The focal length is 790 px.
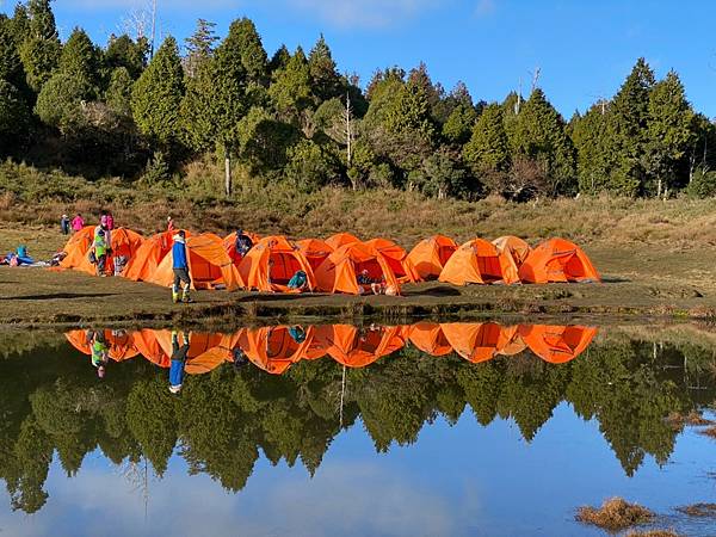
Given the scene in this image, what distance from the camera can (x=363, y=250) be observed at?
2700 centimetres

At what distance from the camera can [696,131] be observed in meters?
62.8

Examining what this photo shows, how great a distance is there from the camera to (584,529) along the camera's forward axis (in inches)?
290

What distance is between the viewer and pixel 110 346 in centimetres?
1620

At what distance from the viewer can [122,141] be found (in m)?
57.6

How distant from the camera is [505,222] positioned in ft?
157

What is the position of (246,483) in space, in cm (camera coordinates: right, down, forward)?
(-123, 237, 868)

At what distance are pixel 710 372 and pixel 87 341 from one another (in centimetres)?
1254

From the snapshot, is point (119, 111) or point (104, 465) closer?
point (104, 465)

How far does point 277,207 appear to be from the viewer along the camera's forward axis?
50.4 m

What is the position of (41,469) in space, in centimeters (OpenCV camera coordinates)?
(-359, 228, 896)

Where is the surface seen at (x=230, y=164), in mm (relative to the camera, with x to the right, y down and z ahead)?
(-9010, -7403, 56000)

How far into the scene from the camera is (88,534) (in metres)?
7.17

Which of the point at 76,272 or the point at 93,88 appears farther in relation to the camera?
the point at 93,88

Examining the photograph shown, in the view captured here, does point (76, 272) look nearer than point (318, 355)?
No

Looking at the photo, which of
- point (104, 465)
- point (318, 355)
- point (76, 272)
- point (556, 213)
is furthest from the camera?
point (556, 213)

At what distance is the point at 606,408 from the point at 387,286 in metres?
13.9

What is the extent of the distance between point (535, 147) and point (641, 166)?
8.70 m

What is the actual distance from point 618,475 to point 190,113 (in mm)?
47363

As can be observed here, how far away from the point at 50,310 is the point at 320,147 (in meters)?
39.2

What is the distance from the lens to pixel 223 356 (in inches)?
613

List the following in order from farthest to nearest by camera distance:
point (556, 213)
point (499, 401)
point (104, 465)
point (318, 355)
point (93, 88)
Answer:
1. point (93, 88)
2. point (556, 213)
3. point (318, 355)
4. point (499, 401)
5. point (104, 465)

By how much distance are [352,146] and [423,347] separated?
42990 millimetres
